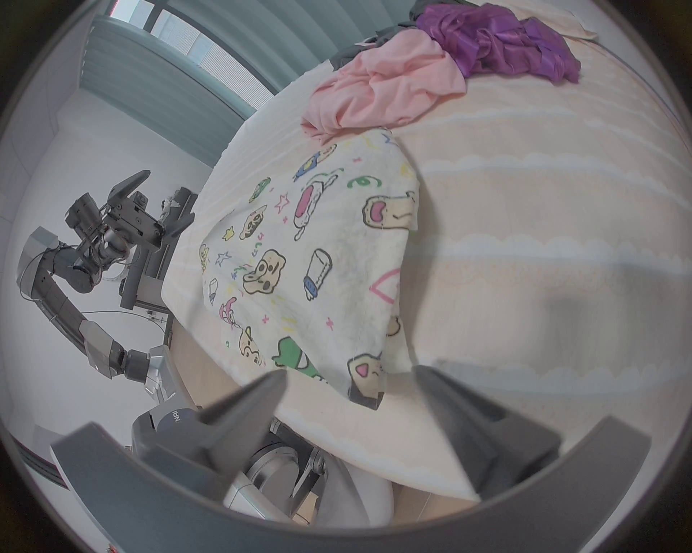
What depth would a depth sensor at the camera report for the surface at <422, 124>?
16.0 cm
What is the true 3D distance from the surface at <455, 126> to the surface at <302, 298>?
21.7 cm
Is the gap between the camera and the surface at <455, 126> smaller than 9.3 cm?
no
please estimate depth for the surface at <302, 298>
12.3 cm
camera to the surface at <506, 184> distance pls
10.1 cm
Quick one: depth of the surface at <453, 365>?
9.4 cm
